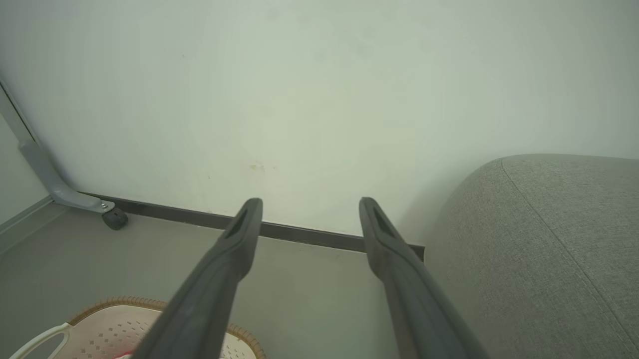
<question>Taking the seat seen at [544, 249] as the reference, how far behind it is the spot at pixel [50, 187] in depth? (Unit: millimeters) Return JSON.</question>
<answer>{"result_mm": 410}</answer>
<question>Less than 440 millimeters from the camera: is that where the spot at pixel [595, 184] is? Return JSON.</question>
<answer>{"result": true}</answer>
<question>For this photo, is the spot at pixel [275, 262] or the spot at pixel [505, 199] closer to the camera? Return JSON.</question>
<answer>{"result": "spot at pixel [505, 199]"}</answer>
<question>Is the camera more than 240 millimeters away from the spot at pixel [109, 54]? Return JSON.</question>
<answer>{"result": true}</answer>
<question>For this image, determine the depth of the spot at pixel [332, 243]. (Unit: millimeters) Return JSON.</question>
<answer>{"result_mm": 582}</answer>
